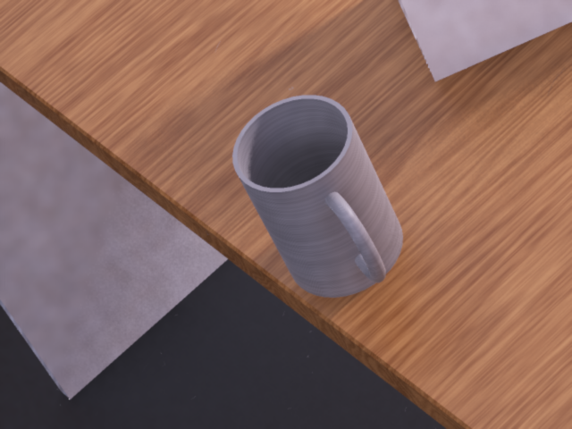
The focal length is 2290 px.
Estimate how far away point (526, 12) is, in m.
1.53
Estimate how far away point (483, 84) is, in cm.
153.7
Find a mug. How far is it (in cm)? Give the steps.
Pixel: (327, 212)
Edge pixels: (272, 104), (365, 288)
Apparent span = sqrt((365 - 272)^2 + (288 - 104)^2) = 206 px
True span: about 13.2 cm
Depth = focal length * true span / apparent span = 2290 * 13.2 / 206 = 146.7 cm
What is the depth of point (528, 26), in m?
1.54
